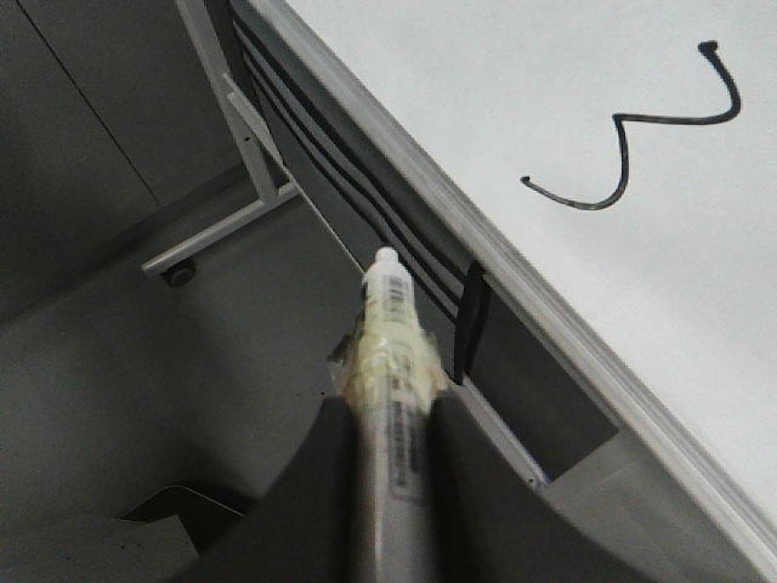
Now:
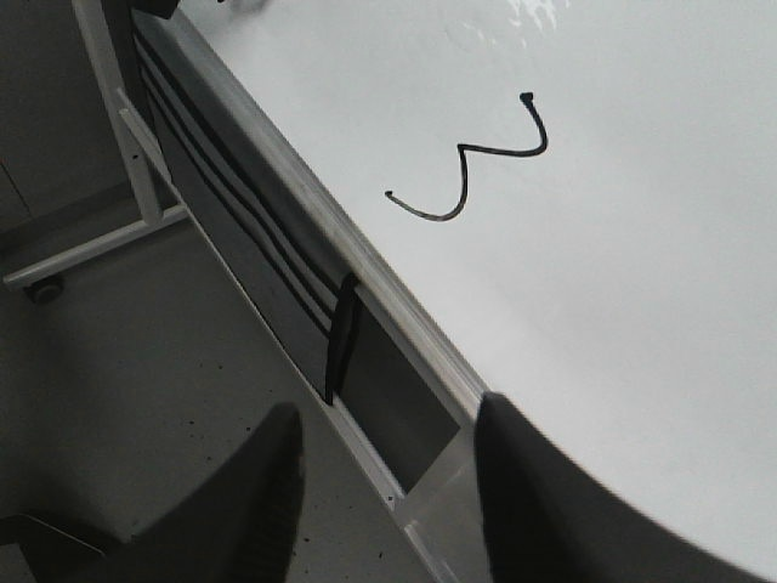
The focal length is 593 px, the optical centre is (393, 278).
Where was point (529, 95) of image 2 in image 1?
[712, 44]
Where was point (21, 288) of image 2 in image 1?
[158, 274]
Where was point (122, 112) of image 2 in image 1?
[229, 96]
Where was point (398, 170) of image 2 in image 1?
[536, 151]
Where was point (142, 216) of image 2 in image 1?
[259, 196]
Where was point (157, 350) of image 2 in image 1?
[284, 325]
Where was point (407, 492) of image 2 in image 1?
[551, 480]
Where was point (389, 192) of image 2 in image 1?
[525, 178]
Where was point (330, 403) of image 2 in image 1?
[460, 383]
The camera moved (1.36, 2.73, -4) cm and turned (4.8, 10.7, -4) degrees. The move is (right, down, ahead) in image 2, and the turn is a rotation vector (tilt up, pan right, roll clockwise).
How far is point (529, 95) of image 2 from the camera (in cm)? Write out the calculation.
In image 1: (712, 44)
Lens distortion: small
Corrected for the turn = (712, 44) rotated by (-4.8, -10.7, 4) degrees = (587, 132)
Parallax in x = 587 - 529 = 58 px
Pixels from centre = 587 - 393 = 194 px
Depth = (focal length * move right - pixels from centre * move ahead) / parallax = (593 * 1.36 - 194 * (-4)) / 58 = (806.48 - (-776)) / 58 = 1582.48 / 58 = 27.3 cm
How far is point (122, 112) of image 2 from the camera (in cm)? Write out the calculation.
In image 1: (229, 96)
Lens distortion: small
Corrected for the turn = (229, 96) rotated by (-4.8, -10.7, 4) degrees = (120, 123)
Parallax in y = 123 - 112 = 11 px
Pixels from centre = 123 - 278 = -155 px
Depth = (focal length * move down - pixels from centre * move ahead) / parallax = (593 * 2.73 - (-155) * (-4)) / 11 = (1618.89 - 620) / 11 = 998.89 / 11 = 90.8 cm
